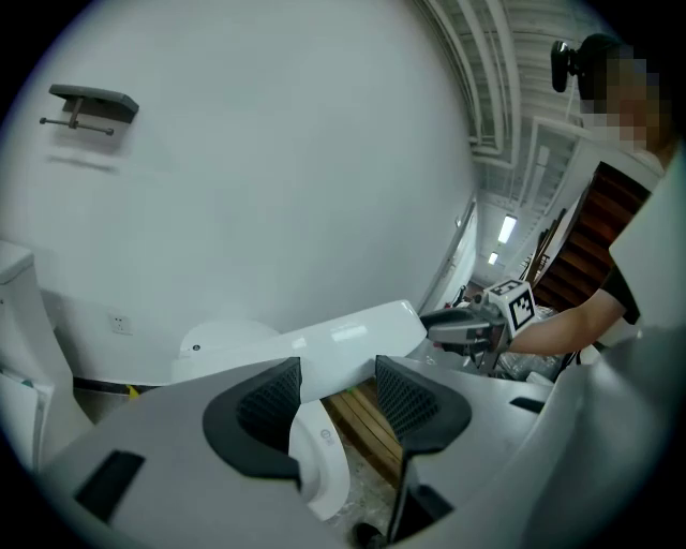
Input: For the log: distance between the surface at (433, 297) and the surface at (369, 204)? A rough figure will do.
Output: roughly 202 centimetres
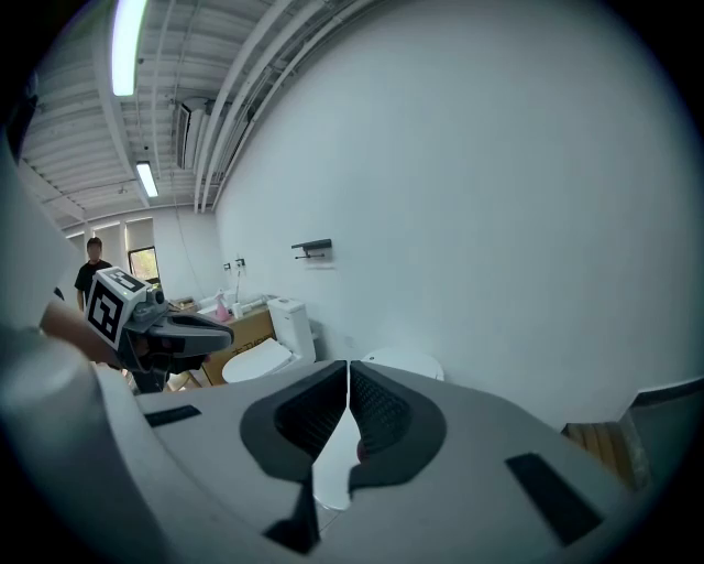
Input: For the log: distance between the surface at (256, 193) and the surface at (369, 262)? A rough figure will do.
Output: roughly 152 centimetres
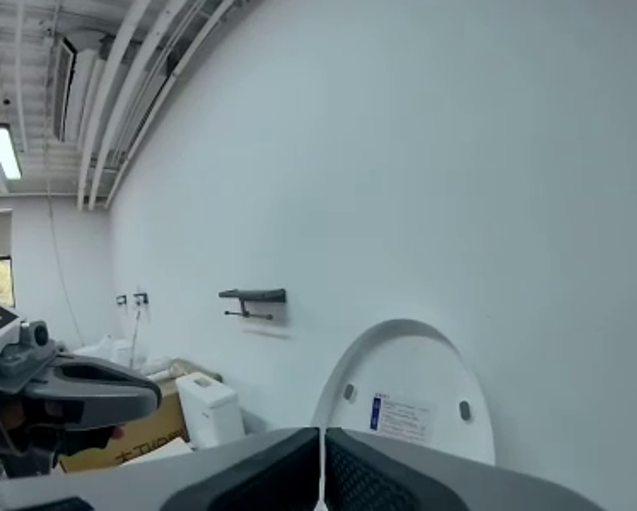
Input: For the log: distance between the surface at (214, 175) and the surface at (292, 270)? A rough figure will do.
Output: roughly 70 centimetres
